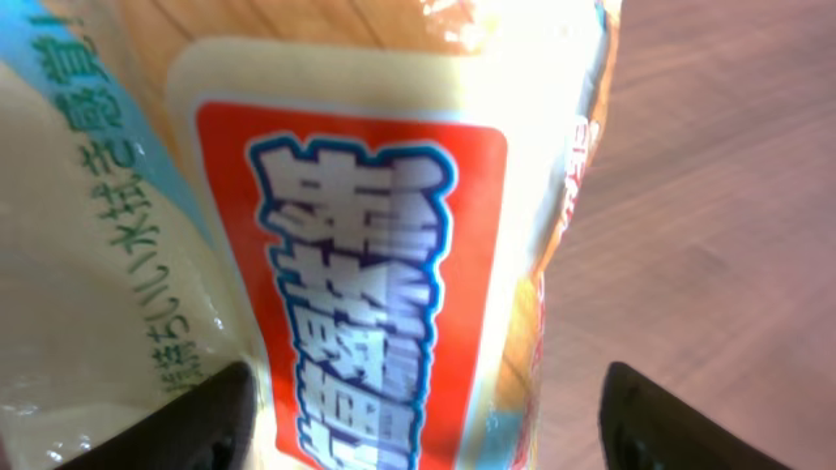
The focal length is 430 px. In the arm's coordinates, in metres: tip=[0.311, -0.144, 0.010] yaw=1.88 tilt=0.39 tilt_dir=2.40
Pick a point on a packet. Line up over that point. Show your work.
Packet: pixel (294, 163)
Going straight down, the gripper lands at: (415, 385)
Gap right in the picture ≈ -0.024 m
Gap up in the picture ≈ 0.051 m
Picture right, in the arm's axes = (cos(yaw), sin(yaw)) = (cos(1.88), sin(1.88)) = (-0.304, 0.953)
Picture up, in the arm's axes = (-sin(yaw), cos(yaw)) = (-0.953, -0.304)
Move = gap right × picture right + gap up × picture up = -0.024 × (-0.304, 0.953) + 0.051 × (-0.953, -0.304) = (-0.041, -0.038) m
Goal = tip + move = (0.311, -0.144) + (-0.041, -0.038) = (0.270, -0.182) m
Length of the move = √((-0.041)² + (-0.038)²) = 0.056 m
Lined up before the move (within 0.02 m)? 0.056 ≥ 0.02, so no
